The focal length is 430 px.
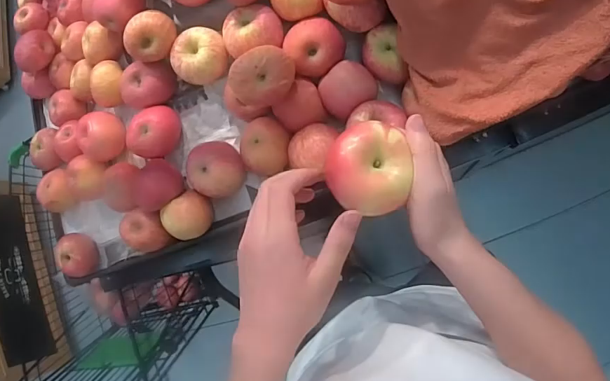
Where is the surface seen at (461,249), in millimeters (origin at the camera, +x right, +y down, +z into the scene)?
(134, 49, 347)

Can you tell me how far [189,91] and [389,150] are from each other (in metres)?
0.379

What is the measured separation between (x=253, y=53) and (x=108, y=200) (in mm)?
315

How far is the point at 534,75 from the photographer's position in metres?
0.428

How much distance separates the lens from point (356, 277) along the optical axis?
1312 mm

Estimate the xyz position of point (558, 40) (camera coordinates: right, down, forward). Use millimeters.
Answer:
(289, -163, 400)

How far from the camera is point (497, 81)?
0.450 m

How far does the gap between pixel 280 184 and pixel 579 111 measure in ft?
1.691

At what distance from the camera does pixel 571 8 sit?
0.374m

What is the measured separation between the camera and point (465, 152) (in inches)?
23.70

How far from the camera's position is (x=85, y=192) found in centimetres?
61.8

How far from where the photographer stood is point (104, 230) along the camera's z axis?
2.223 feet

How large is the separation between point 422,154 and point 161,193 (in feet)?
1.242

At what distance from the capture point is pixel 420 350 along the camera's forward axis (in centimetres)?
37.5

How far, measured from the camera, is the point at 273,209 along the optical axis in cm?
33.8

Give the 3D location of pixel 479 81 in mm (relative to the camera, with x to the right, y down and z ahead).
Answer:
(204, -124, 457)

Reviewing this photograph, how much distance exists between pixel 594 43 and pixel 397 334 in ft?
1.240
